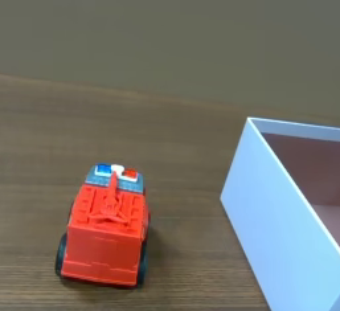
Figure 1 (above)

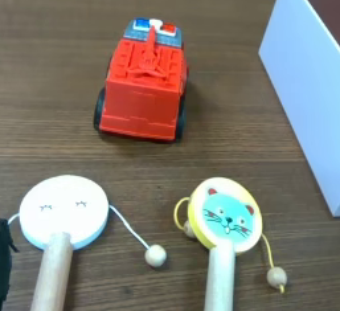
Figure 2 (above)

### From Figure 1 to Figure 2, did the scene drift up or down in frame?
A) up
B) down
A) up

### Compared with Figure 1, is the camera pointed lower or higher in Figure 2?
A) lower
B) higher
A) lower

